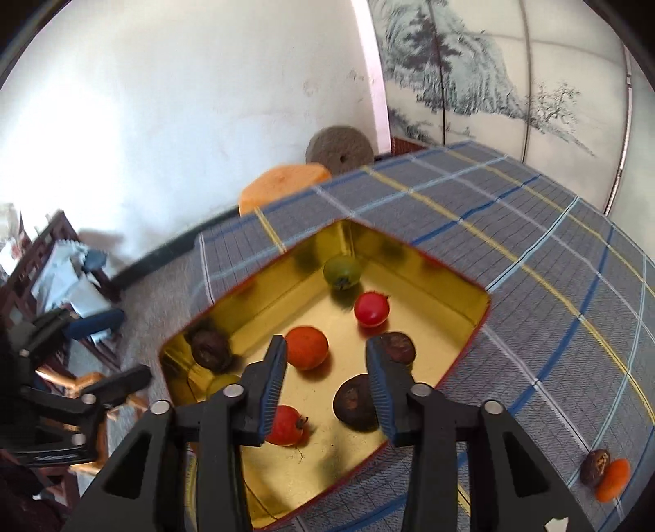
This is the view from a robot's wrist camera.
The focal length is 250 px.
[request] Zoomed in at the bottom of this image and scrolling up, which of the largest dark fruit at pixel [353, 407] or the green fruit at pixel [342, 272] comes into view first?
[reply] the largest dark fruit
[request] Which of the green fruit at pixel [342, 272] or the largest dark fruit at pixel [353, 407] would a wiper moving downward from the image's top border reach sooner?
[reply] the green fruit
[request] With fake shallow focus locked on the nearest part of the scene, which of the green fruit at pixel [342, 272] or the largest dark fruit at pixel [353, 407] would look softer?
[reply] the green fruit
